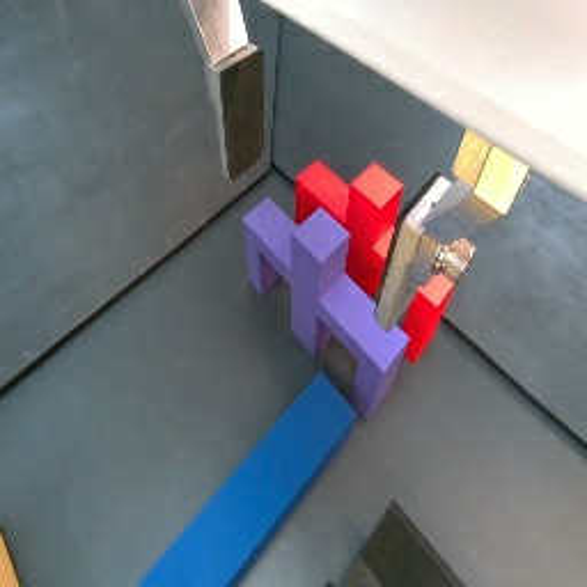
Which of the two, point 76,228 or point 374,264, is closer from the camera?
point 374,264

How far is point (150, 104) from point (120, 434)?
0.786 feet

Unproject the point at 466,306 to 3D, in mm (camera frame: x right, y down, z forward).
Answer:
(166, 7, 329)

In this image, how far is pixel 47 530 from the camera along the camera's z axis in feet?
0.858

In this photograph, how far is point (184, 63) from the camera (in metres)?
0.376

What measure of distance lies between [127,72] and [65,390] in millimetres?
232

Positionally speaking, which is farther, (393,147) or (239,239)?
(239,239)

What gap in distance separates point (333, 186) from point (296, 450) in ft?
0.591

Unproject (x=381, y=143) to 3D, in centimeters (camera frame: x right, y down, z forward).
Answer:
(9.1, -10.9, 34.1)

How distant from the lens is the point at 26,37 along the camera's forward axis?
304mm

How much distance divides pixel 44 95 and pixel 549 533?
48.5 cm

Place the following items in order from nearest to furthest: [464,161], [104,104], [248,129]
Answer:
[464,161] → [248,129] → [104,104]

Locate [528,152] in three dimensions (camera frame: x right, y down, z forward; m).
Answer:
(0.042, -0.019, 0.061)

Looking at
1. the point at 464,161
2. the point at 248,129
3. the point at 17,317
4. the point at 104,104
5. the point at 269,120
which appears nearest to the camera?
the point at 464,161

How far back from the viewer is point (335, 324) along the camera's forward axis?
0.268 metres

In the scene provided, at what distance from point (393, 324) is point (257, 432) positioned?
18.4 centimetres

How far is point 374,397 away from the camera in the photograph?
272mm

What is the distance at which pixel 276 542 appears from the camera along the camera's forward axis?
0.258m

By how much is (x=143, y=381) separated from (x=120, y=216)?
124 millimetres

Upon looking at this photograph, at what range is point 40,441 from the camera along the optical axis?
0.291m

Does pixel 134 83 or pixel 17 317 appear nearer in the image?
pixel 17 317

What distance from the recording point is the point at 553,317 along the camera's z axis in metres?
0.284

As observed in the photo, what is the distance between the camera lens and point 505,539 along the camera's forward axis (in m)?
0.258
